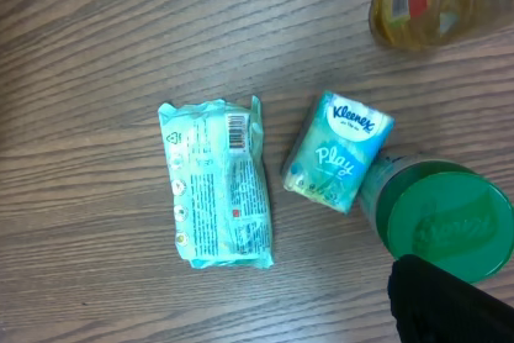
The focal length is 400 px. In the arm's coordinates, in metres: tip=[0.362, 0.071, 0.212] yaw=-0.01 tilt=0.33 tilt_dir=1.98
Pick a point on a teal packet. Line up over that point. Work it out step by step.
Teal packet: pixel (212, 130)
Going straight down, the gripper lands at: (239, 141)
Offset right in the picture ≈ -0.020 m
Offset up in the picture ≈ 0.007 m
Picture right, in the arm's axes = (cos(yaw), sin(yaw)) = (cos(-0.01), sin(-0.01)) = (1.000, -0.010)
Picture up, in the arm's axes = (-sin(yaw), cos(yaw)) = (0.010, 1.000)
Move = offset right · picture right + offset up · picture up = -0.020 · (1.000, -0.010) + 0.007 · (0.010, 1.000) = (-0.020, 0.007) m
Target = tip + move = (0.362, 0.071) + (-0.020, 0.007) = (0.342, 0.078) m
Distance to move = √((-0.020)² + 0.007²) = 0.021 m
Lined up to begin with (within 0.02 m)? 0.021 ≥ 0.02, so no
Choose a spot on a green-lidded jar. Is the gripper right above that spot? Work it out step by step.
Green-lidded jar: pixel (440, 214)
Going straight down, the gripper lands at: (239, 141)
Offset right in the picture ≈ 0.111 m
Offset up in the picture ≈ -0.027 m
Picture right, in the arm's axes = (cos(yaw), sin(yaw)) = (cos(-0.01), sin(-0.01)) = (1.000, -0.010)
Picture up, in the arm's axes = (-sin(yaw), cos(yaw)) = (0.010, 1.000)
Move = offset right · picture right + offset up · picture up = 0.111 · (1.000, -0.010) + (-0.027) · (0.010, 1.000) = (0.111, -0.028) m
Target = tip + move = (0.362, 0.071) + (0.111, -0.028) = (0.473, 0.043) m
Distance to move = √(0.111² + (-0.028)²) = 0.114 m
Lined up (within 0.02 m)? 0.114 ≥ 0.02, so no
